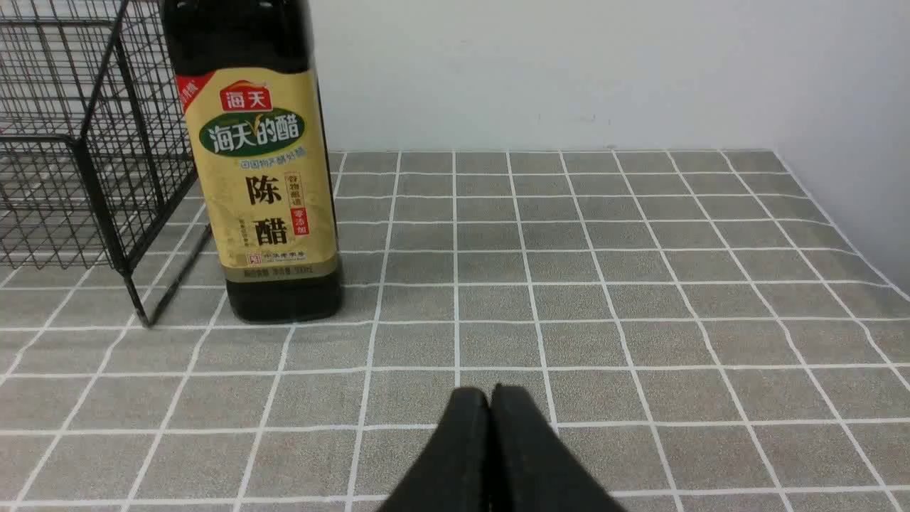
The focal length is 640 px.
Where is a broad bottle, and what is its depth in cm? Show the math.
Position in the image: (238, 40)
Opposite edges: (197, 164), (326, 148)
Size in pixels = √((326 − 197)² + (164 − 148)²) = 130 px
Physical size ≈ 6.3 cm
Depth = focal length × physical size / size in pixels = 640 × 6.3 / 130 = 31.0 cm
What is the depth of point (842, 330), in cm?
39.8
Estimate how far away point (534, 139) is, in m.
0.580
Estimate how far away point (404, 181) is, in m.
0.534
